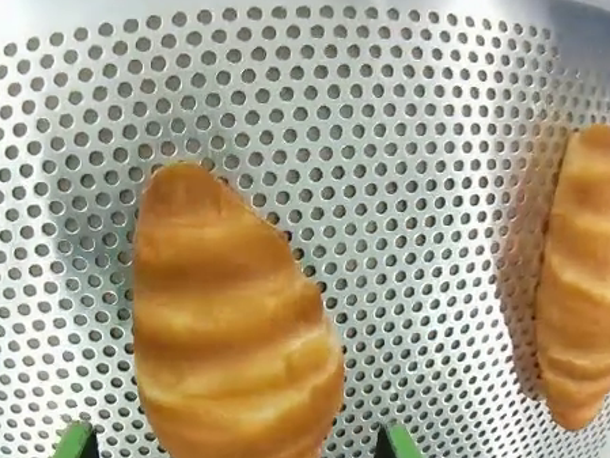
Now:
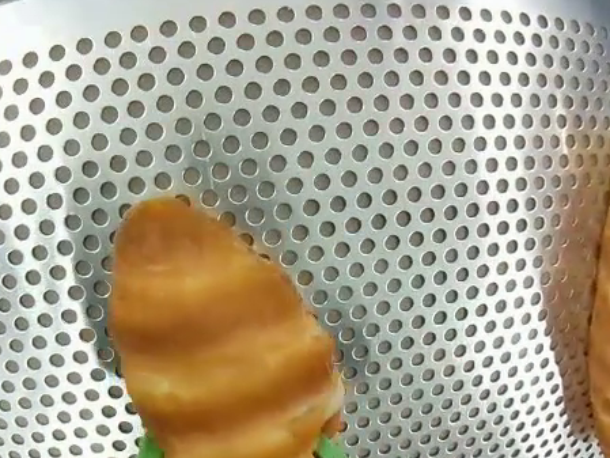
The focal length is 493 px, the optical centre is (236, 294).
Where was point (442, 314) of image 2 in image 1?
[401, 273]
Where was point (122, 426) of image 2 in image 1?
[121, 364]
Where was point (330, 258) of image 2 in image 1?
[307, 221]
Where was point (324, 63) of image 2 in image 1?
[309, 55]
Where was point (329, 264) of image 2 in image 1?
[306, 225]
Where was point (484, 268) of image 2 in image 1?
[440, 235]
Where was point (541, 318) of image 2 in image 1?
[491, 282]
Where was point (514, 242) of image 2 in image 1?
[467, 214]
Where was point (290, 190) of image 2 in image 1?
[275, 161]
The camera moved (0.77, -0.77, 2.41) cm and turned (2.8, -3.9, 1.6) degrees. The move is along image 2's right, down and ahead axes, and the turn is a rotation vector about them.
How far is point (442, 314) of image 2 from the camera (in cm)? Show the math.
In image 1: (401, 273)
Lens distortion: too large to triangulate
Depth by eye ≈ 15.4 cm
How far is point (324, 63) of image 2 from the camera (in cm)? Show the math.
In image 1: (309, 55)
Lens distortion: too large to triangulate
Depth by eye ≈ 12.7 cm
